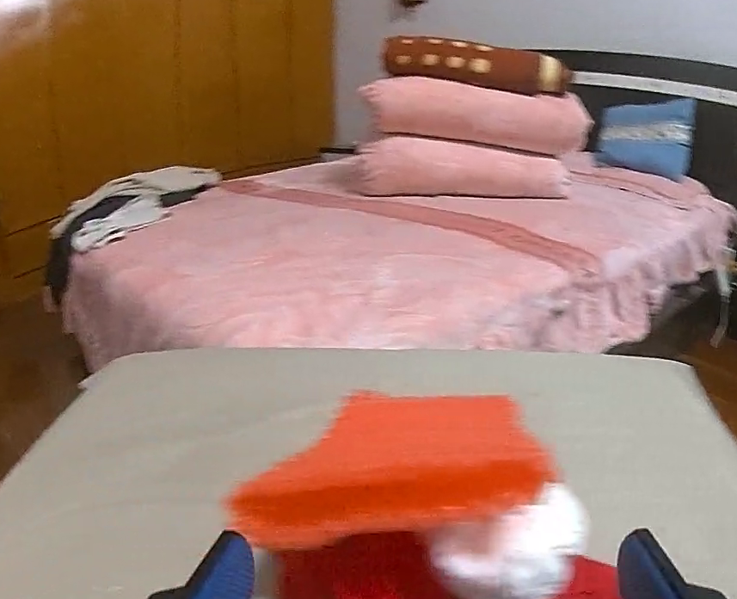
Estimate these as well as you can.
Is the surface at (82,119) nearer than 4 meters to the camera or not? yes
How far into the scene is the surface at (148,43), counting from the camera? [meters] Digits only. 2.674
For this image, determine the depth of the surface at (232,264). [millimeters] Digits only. 941
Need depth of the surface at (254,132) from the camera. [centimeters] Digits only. 333.4
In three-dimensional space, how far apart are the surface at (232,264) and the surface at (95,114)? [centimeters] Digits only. 236.4
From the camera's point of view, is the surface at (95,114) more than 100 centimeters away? yes
